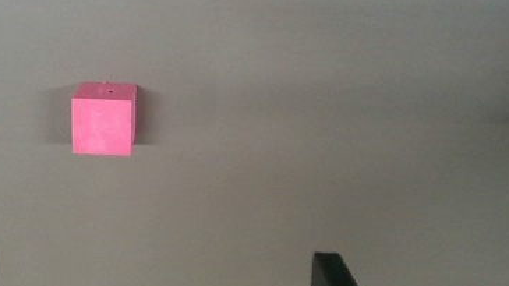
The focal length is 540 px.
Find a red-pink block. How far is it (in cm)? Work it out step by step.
Pixel: (103, 106)
Endpoints: (103, 83), (103, 154)
Apparent size = 154 - 83 = 71 px
Actual size: about 7.5 cm
Distance = focal length * actual size / apparent size = 540 * 7.5 / 71 = 57.0 cm
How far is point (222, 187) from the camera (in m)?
0.63
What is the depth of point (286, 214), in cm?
63.6
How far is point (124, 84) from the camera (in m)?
0.59
